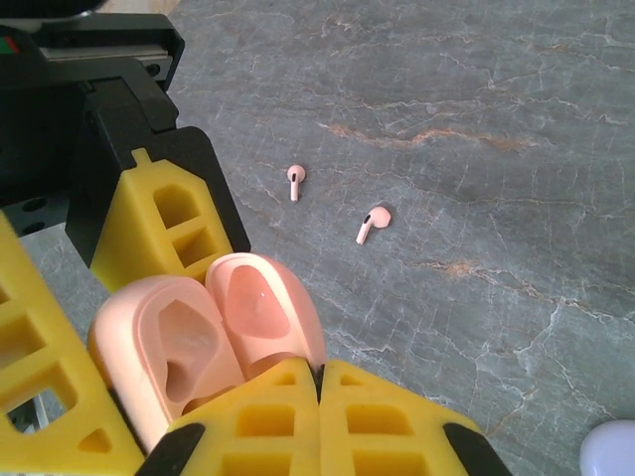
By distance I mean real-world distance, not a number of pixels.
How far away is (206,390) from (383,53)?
0.353m

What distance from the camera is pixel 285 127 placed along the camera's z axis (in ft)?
1.234

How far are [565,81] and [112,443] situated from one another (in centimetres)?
33.5

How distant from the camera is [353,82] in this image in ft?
1.179

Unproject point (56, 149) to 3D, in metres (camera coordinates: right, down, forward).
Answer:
(-0.066, -0.022, 0.098)

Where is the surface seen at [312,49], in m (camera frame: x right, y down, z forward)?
(-0.005, -0.196, 0.399)

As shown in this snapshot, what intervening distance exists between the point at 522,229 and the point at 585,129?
83mm

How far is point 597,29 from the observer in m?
0.280

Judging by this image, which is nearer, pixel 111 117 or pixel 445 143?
pixel 111 117

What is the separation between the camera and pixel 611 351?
0.214 m

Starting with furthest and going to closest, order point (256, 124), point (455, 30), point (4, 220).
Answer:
point (256, 124)
point (455, 30)
point (4, 220)

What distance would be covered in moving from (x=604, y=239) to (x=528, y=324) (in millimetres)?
70

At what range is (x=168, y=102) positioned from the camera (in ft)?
0.325

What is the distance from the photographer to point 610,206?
238 millimetres

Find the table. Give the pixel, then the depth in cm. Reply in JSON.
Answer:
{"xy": [556, 148], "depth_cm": 26.3}

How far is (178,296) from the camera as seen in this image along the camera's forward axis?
3.13 inches

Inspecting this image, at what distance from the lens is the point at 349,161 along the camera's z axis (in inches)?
13.04

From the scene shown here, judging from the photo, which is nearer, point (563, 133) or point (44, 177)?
point (44, 177)
